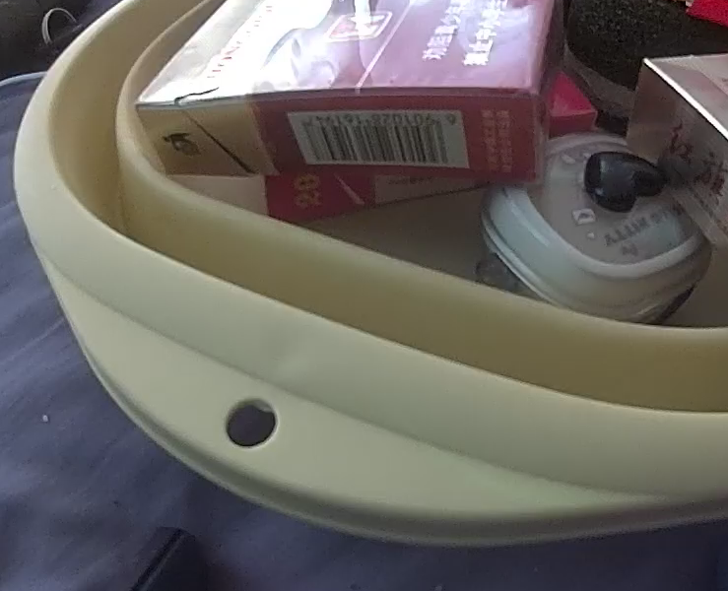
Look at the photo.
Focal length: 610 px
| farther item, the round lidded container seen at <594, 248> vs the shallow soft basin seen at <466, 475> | the round lidded container |
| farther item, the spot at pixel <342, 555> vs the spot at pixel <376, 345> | the spot at pixel <342, 555> |
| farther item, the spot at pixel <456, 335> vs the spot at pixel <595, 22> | the spot at pixel <595, 22> |
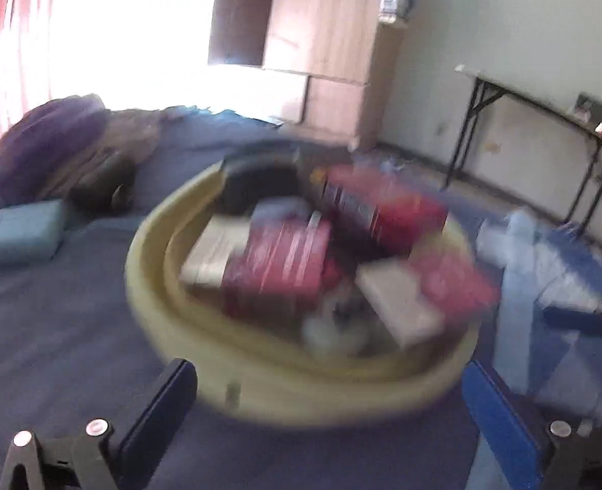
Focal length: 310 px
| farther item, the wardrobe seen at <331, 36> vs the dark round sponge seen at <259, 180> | the wardrobe |
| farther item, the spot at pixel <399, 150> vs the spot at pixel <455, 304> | the spot at pixel <399, 150> |
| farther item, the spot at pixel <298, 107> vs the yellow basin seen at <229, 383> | the spot at pixel <298, 107> |
